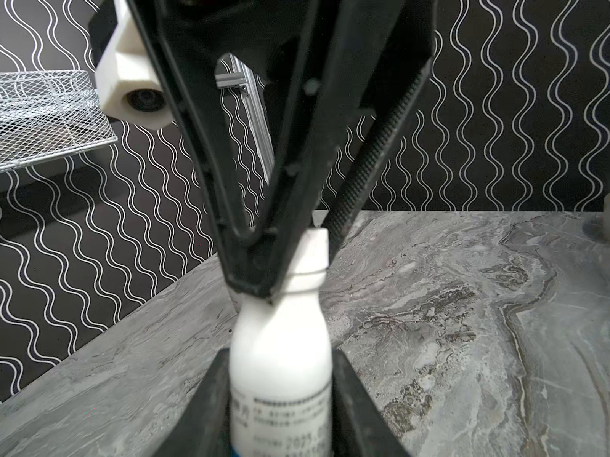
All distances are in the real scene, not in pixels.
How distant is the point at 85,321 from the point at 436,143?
0.791 meters

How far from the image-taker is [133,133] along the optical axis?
53.9 centimetres

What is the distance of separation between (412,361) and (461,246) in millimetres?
231

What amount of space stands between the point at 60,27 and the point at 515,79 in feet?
2.715

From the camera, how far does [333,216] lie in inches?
3.85

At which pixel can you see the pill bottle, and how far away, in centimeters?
[280, 336], 7.4 centimeters

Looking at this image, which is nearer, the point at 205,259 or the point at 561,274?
the point at 561,274

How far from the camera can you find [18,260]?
0.407 metres

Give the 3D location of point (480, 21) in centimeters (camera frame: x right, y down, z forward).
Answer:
(28.4, -31.7, 42.6)

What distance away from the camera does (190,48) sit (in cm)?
6.3

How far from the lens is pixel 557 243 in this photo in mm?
395

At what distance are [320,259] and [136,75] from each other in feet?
0.343

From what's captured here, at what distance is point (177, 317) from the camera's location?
1.505 feet

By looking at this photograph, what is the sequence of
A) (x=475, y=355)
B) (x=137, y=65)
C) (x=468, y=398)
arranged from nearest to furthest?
(x=137, y=65), (x=468, y=398), (x=475, y=355)

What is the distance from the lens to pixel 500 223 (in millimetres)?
469

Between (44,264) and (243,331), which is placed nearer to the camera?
(243,331)

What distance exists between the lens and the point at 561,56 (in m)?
0.403

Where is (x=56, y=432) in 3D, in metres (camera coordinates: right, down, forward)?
(-0.312, 0.239, 0.308)
